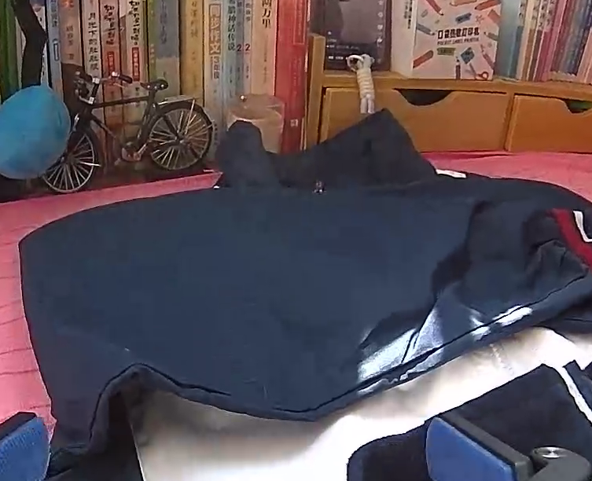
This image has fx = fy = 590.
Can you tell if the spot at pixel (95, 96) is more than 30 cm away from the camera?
yes
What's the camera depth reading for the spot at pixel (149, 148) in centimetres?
I'd say 51.8 cm.
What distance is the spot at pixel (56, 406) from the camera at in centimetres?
Maybe 23.6 cm.
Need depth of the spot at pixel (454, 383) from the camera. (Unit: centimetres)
Roughly 28.6 cm.
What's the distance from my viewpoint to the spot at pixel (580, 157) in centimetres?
About 68.4 cm.
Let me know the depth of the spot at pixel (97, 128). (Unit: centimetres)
I'd say 49.0 cm.
